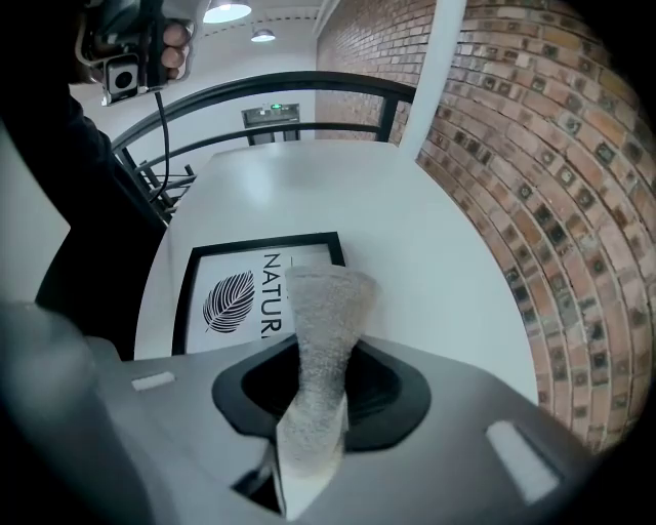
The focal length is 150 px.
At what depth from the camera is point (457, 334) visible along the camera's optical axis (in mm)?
144

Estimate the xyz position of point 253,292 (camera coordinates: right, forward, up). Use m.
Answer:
(-0.082, 0.158, -0.038)

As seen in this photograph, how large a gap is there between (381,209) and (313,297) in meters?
0.206

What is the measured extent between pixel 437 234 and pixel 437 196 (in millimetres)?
127

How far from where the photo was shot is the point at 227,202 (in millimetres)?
231

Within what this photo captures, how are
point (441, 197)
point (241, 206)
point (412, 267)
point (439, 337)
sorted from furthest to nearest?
point (441, 197) → point (241, 206) → point (412, 267) → point (439, 337)

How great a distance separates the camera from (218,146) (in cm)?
237.4

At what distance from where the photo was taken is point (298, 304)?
0.090 metres

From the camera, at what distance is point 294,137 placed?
9.629 ft

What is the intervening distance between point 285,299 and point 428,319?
0.164 m

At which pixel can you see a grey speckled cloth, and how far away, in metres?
(323, 350), 0.081 metres

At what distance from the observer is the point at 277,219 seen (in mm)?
213

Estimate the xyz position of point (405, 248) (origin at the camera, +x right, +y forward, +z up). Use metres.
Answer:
(0.108, 0.202, 0.013)

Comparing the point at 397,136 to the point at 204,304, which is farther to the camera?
the point at 397,136

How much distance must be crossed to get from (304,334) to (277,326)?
74 millimetres

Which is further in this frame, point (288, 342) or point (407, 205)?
point (407, 205)

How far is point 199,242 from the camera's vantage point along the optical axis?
0.610 ft

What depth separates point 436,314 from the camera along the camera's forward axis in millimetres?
156
